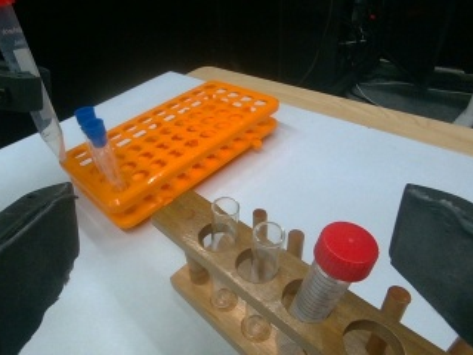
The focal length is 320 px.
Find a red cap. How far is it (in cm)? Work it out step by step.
Location: (345, 247)
Endpoints: (333, 277), (358, 227)
Apparent size = √((358 - 333)² + (277 - 227)²) = 56 px
Real size ≈ 2.2 cm
Distance = focal length · real size / apparent size = 320 · 2.2 / 56 = 12.6 cm
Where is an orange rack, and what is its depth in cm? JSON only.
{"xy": [173, 144], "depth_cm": 34.4}
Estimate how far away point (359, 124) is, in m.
0.445
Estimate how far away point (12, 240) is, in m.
0.062
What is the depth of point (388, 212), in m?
0.294
